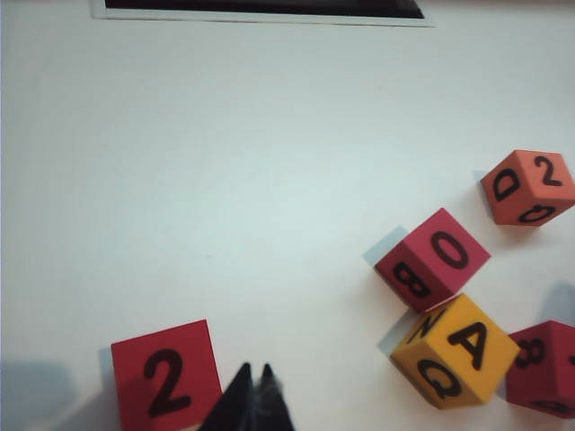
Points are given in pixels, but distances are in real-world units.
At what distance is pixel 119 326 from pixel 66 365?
0.036 metres

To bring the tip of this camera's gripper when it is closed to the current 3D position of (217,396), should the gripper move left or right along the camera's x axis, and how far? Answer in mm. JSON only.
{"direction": "left", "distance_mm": 31}

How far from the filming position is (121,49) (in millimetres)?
382

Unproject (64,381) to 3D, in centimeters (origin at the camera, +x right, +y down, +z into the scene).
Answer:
(-13.8, 9.9, 24.6)

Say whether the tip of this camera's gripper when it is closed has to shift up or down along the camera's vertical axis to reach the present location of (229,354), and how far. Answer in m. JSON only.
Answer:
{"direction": "down", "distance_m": 0.055}

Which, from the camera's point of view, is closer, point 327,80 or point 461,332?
point 461,332

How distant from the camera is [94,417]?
24.0cm

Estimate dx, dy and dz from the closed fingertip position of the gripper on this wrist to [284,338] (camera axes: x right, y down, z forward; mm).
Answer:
(2, 49, 193)

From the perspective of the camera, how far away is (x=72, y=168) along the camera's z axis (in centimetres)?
31.3

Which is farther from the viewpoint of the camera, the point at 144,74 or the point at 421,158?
the point at 421,158

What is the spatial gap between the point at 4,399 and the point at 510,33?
665 millimetres

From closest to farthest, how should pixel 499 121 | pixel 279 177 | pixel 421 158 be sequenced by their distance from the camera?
pixel 279 177, pixel 421 158, pixel 499 121

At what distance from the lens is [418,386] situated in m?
0.292

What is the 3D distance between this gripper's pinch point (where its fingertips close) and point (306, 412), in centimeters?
19.6

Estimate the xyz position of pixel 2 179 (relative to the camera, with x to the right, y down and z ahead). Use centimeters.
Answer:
(-21.2, -2.7, 29.6)

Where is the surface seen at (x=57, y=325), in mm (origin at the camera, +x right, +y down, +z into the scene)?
(-150, 69, 259)

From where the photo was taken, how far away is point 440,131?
0.431 m

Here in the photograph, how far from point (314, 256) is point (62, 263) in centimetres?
18.0

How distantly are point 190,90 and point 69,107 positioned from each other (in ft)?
0.334

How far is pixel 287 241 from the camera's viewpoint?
0.326 meters

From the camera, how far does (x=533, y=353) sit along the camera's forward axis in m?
0.295

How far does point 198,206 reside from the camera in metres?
0.322

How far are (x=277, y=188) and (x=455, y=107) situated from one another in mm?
242

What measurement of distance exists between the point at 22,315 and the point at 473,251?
30.8 centimetres

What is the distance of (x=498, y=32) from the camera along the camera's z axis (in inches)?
21.70

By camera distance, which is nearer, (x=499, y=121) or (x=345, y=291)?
(x=345, y=291)

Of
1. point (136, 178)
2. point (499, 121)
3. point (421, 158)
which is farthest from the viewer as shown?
point (499, 121)
